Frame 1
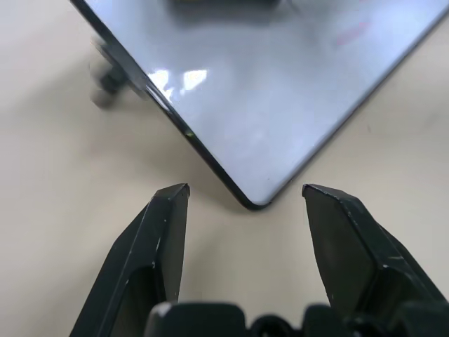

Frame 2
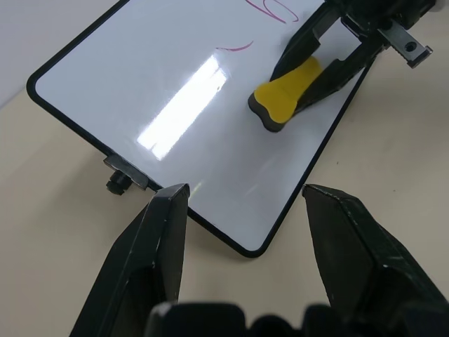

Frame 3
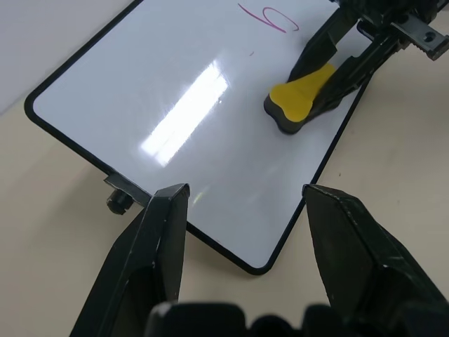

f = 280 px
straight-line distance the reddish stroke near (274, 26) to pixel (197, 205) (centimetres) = 17.0
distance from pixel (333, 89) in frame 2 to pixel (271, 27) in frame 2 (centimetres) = 8.4
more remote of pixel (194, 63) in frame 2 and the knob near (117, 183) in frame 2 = pixel (194, 63) in frame 2
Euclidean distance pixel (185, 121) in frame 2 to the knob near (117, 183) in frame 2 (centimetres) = 6.2
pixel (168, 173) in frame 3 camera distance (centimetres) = 17.7
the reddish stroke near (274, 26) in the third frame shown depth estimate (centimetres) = 23.7
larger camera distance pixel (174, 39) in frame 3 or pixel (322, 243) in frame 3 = pixel (174, 39) in frame 3
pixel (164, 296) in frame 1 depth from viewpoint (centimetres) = 6.7
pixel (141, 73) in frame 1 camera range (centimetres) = 13.8
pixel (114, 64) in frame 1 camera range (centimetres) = 13.6
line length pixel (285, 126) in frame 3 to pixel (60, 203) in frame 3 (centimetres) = 21.8
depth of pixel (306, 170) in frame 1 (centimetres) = 18.2
